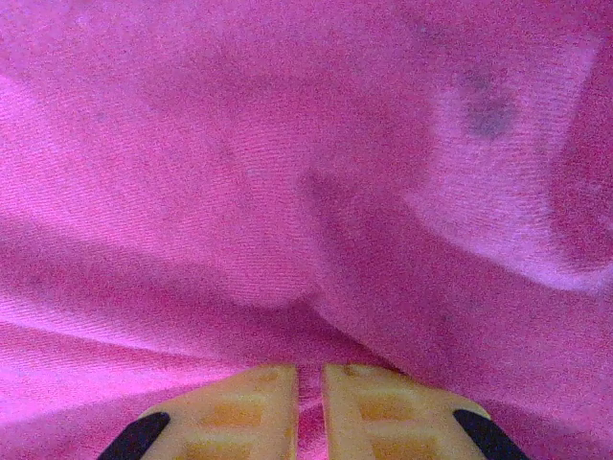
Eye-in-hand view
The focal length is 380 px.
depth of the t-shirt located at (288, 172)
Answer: 7.6 cm
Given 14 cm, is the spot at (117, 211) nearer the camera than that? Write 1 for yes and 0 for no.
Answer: 1
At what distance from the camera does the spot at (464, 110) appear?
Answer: 6.8 cm
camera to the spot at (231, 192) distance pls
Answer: 8.1 cm
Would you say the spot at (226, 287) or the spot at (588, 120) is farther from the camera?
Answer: the spot at (226, 287)
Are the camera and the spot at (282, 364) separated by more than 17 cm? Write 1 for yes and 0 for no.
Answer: 0
